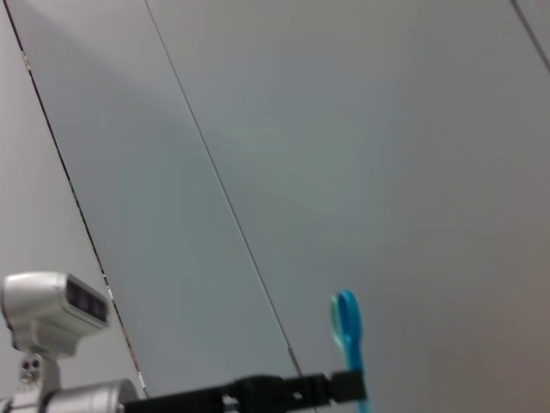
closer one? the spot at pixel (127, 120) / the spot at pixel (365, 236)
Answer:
spot at pixel (365, 236)
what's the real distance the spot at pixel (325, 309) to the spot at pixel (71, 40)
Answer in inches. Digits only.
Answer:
25.8
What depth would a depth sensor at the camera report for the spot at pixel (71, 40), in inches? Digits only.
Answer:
35.8
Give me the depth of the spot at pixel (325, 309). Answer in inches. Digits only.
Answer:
23.8
